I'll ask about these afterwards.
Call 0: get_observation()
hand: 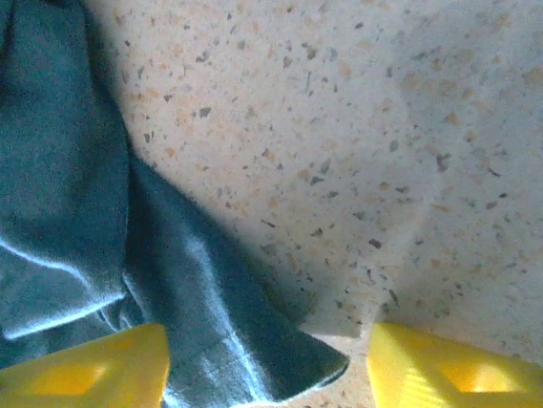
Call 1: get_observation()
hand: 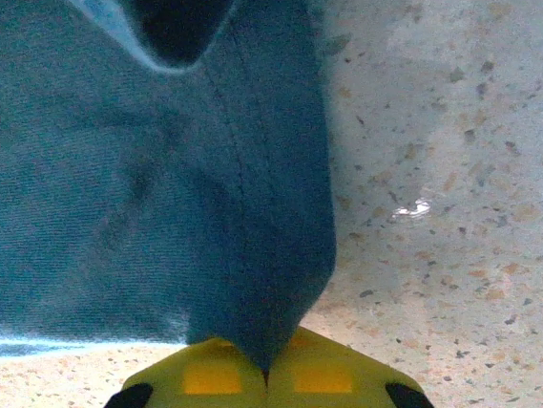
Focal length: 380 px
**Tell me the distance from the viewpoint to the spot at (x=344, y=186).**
About 7.6 centimetres.

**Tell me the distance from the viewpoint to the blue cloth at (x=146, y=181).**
About 7.3 centimetres.

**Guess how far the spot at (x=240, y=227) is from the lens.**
About 7.4 centimetres.

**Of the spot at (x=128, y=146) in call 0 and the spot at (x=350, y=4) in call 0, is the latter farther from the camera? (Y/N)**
N.

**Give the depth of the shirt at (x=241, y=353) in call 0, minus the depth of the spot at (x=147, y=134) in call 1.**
2.6 centimetres.

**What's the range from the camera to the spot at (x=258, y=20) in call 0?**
About 8.2 centimetres.

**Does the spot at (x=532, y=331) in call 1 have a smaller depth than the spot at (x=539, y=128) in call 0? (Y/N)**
N.

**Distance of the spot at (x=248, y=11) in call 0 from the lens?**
About 8.2 centimetres.

